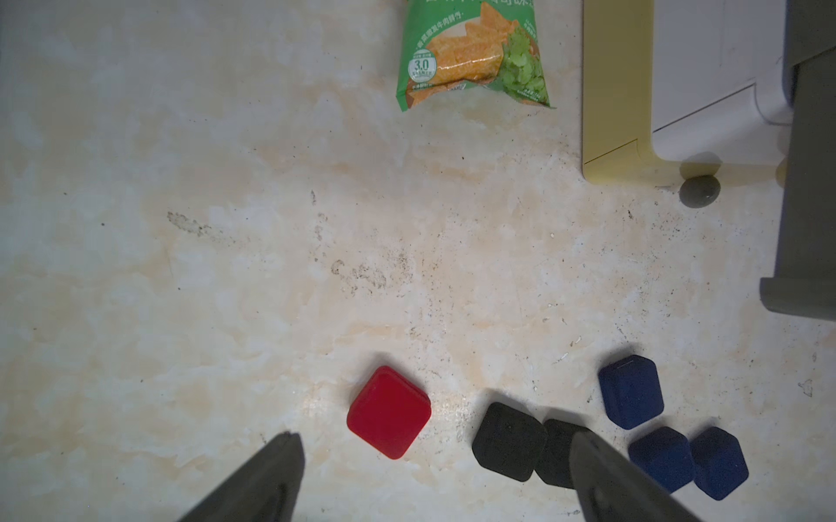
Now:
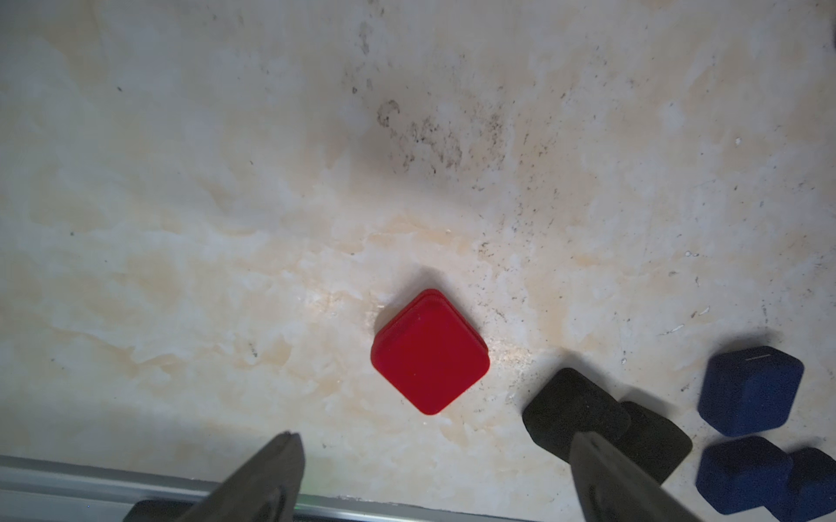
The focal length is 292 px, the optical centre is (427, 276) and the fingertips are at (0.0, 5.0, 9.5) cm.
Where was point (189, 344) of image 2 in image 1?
[216, 444]
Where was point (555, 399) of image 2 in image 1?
[488, 429]
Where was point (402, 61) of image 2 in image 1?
[341, 239]
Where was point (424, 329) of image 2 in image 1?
[380, 395]
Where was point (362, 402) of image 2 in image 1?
[348, 464]
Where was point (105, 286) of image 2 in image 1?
[160, 413]
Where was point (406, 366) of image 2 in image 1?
[373, 425]
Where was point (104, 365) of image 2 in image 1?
[154, 474]
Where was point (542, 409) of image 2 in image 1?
[480, 439]
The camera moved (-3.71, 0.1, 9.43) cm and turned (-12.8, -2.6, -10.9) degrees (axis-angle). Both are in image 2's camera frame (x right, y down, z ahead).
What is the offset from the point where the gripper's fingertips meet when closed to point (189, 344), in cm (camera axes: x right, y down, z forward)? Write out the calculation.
Same point in image 1: (216, 444)
Lens distortion: small
With the camera's turn undone = (216, 444) rotated by (12.8, 2.6, 10.9) degrees = (232, 327)
Parallax in x = 232 − 189 = 43 px
Pixels from centre = 232 − 427 = -195 px
Depth = (focal length × move right − pixels from centre × move ahead) / parallax = (292 × (-3.71) − (-195) × 9.43) / 43 = (-1083.32 − (-1838.85)) / 43 = 755.53 / 43 = 17.6 cm
Right of the camera ≈ -14.4 cm
Down from the camera ≈ 3.9 cm
Offset = (right, down, depth) − fingertips = (-14.4, 3.9, 17.6) − (0.0, 5.0, 9.5) = (-14.4, -1.1, 8.1) cm
Between the fingers? no
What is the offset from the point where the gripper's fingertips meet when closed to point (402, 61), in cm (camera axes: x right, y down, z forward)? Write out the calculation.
Same point in image 1: (341, 239)
Lens distortion: small, but non-square pixels can throw off triangulation
Estimated depth ≈ 13.9 cm
Right of the camera ≈ -1.2 cm
Down from the camera ≈ -9.6 cm
Offset = (right, down, depth) − fingertips = (-1.2, -9.6, 13.9) − (0.0, 5.0, 9.5) = (-1.2, -14.6, 4.4) cm
Between the fingers? no
